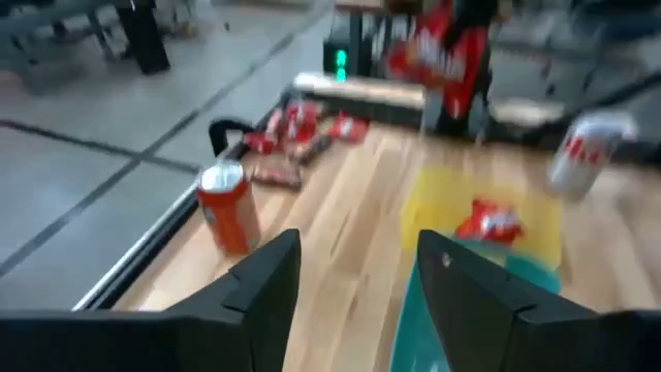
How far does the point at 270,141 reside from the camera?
0.625 m

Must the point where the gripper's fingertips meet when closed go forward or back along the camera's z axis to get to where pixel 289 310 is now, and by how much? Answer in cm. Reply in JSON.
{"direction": "back", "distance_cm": 2.0}

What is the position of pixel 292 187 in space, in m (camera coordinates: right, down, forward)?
(-0.067, -0.002, 0.563)

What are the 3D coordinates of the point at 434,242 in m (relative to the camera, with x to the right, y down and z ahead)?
(0.028, 0.015, 0.093)

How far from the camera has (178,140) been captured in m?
2.248

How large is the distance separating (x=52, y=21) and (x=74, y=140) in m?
1.466

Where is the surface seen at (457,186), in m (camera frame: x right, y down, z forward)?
(0.185, -0.003, 0.497)

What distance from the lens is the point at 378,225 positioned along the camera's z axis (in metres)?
0.504

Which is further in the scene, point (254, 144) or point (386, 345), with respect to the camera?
point (254, 144)

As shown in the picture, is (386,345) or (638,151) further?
(638,151)

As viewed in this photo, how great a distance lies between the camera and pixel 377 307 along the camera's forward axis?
40.6 cm

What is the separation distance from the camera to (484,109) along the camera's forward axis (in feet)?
2.218

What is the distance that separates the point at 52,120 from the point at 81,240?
4.738ft

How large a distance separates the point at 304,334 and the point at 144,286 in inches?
8.61

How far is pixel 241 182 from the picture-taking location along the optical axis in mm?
398

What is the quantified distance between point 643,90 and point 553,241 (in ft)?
1.069

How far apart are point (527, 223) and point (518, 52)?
340.3cm

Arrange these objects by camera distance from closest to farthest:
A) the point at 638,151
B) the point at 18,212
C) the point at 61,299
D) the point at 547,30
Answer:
1. the point at 638,151
2. the point at 61,299
3. the point at 18,212
4. the point at 547,30

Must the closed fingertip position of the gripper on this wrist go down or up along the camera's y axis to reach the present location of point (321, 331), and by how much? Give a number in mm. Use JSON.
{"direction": "down", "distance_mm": 145}

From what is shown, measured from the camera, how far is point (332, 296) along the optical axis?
0.417 meters

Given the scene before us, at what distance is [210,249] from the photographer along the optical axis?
1.547 feet

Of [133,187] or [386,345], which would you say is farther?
[133,187]

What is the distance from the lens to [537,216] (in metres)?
0.460

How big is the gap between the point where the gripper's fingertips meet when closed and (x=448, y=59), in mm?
217

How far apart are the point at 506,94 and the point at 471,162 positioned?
93.94 inches

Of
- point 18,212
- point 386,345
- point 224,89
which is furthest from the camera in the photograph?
point 224,89

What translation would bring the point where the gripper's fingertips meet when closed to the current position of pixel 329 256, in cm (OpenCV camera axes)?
(-1.4, 7.5, 35.3)
